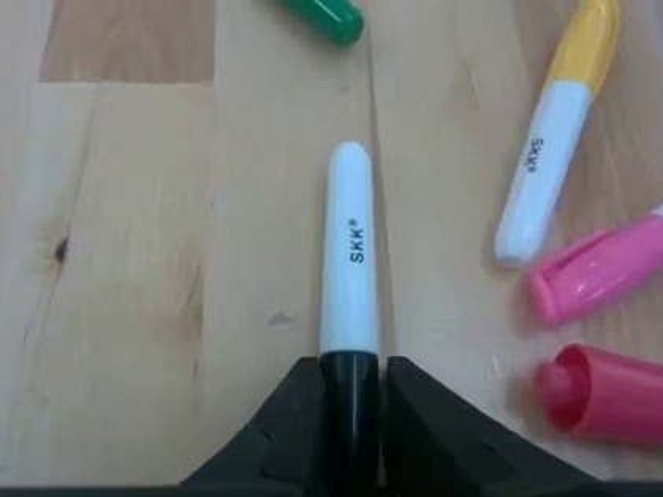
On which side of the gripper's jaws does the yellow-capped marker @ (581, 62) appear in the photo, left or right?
Right
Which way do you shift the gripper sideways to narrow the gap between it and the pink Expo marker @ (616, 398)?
Right
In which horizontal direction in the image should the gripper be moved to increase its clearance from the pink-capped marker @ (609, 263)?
Left
